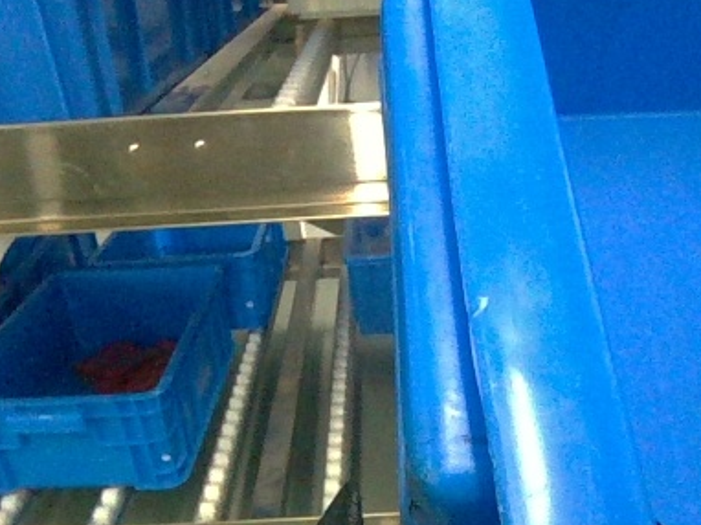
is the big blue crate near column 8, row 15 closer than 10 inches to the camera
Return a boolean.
False
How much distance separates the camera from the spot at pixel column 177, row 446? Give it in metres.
Approx. 1.04 metres
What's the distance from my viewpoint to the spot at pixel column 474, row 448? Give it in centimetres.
Approx. 8 centimetres
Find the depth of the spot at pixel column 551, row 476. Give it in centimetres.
Approx. 7 centimetres
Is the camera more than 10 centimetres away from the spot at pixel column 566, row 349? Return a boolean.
False
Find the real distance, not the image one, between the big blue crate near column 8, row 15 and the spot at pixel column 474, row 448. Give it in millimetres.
Approx. 665 millimetres
